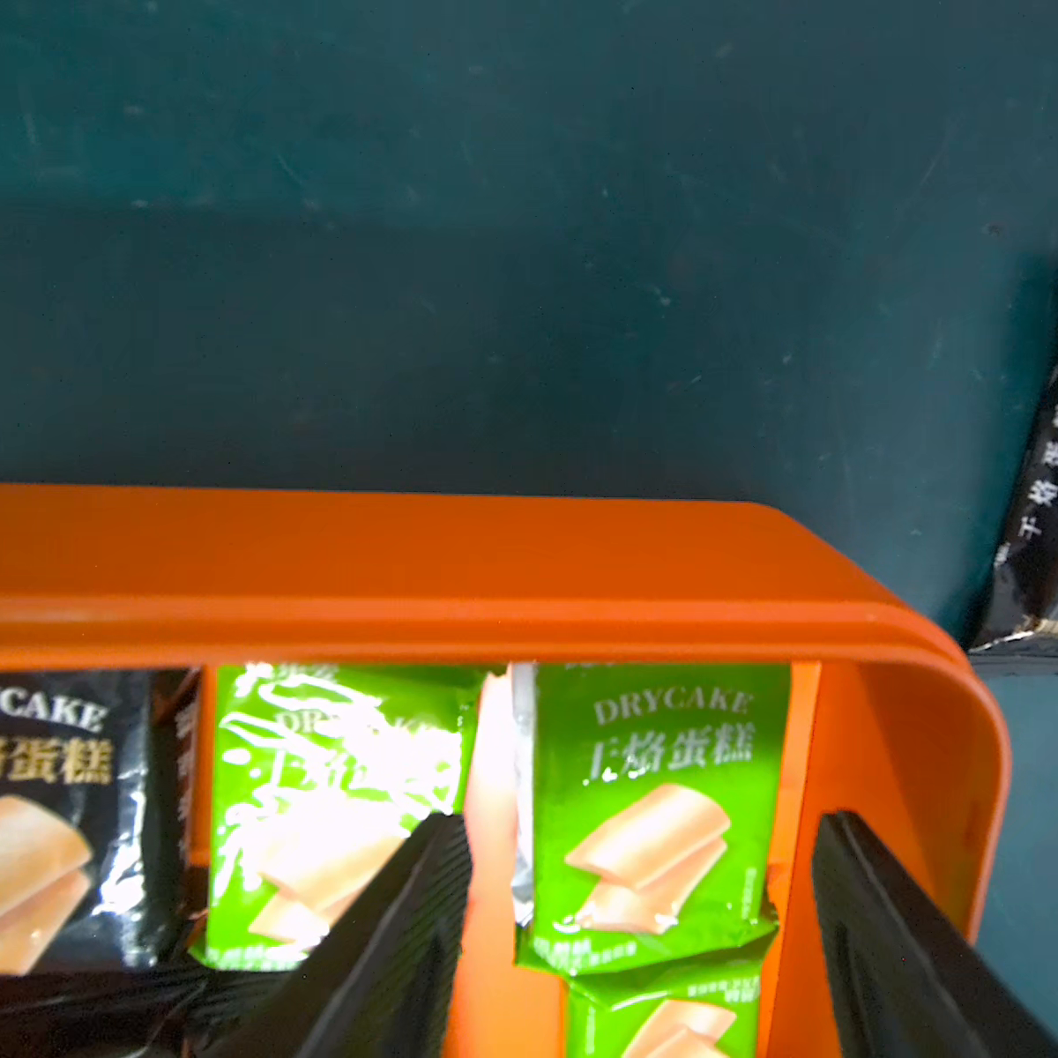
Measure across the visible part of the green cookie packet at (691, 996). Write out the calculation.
Actual size ≈ 4.4 cm
Opposite edges: (569, 996), (759, 996)
Size in the image = 759 − 569 = 190 px
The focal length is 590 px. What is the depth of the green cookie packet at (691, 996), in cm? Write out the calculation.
Distance from the camera = focal length × actual size ÷ size in the image = 590 × 4.4 ÷ 190 = 13.7 cm
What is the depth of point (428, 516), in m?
0.103
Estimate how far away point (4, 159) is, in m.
0.098
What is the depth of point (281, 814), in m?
0.112
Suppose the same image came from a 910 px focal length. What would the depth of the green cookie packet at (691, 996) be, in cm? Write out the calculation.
Distance from the camera = focal length × actual size ÷ size in the image = 910 × 4.4 ÷ 190 = 21.1 cm
